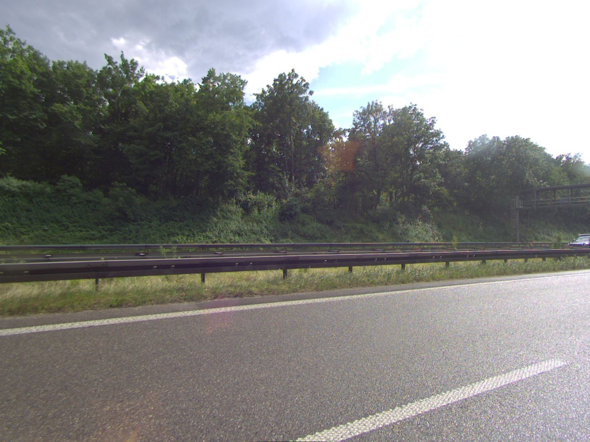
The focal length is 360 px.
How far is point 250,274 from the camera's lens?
8.63 m

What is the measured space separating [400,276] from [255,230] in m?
25.9

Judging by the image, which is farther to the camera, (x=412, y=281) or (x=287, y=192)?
(x=287, y=192)

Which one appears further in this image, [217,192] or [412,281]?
[217,192]

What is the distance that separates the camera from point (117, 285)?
270 inches

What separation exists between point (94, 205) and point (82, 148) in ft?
31.2

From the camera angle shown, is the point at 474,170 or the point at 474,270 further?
the point at 474,170

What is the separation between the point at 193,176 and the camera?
159 feet

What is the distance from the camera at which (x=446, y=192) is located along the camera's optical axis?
54338mm

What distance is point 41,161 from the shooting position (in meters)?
39.0

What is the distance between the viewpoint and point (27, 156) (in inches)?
1478

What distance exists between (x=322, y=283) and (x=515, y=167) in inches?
2311

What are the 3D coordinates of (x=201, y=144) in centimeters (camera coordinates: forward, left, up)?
(3253, 830, 660)

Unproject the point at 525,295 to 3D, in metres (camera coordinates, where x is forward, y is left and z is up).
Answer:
(8.00, -5.09, -1.59)

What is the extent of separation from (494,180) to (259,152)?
37730mm

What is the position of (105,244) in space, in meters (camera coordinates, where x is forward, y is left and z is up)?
(24.58, 12.81, -1.53)

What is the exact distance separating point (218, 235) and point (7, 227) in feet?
48.9

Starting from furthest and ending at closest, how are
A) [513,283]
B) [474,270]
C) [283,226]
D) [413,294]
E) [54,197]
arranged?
[283,226] > [54,197] > [474,270] > [513,283] > [413,294]

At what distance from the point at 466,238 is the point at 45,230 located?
4785cm

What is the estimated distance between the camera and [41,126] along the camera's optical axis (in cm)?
3855

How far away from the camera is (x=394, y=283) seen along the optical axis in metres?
9.26

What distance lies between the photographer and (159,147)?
3336cm

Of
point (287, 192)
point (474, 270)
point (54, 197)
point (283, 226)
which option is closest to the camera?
point (474, 270)
